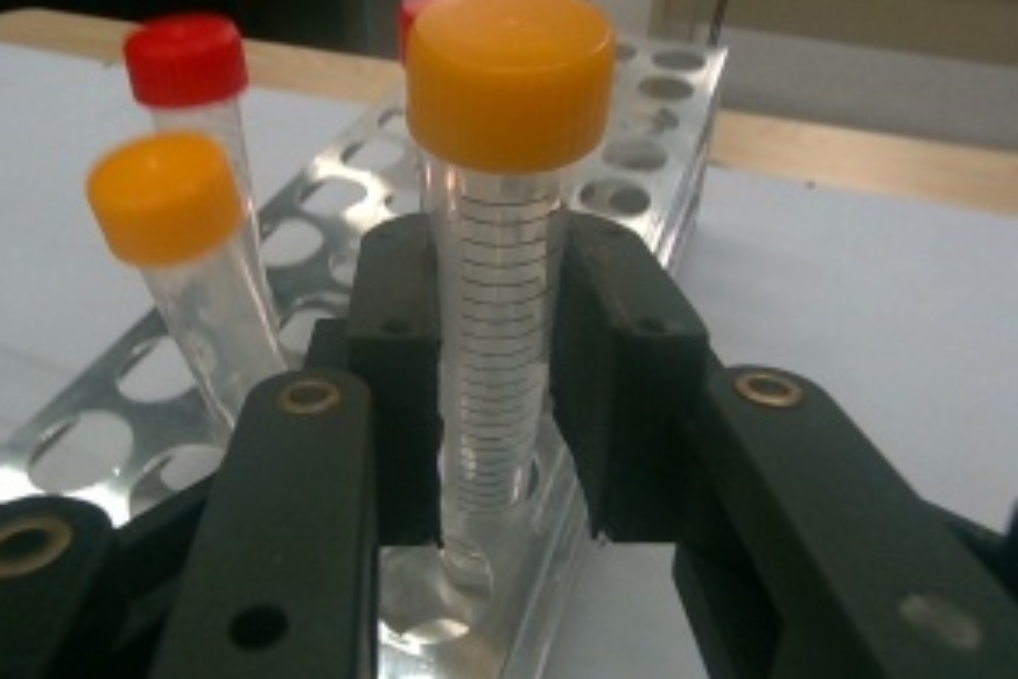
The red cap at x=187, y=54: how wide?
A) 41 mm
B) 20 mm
B
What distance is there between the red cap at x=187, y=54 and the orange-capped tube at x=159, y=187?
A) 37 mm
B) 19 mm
A
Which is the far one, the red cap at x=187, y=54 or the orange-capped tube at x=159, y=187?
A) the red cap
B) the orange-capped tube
A
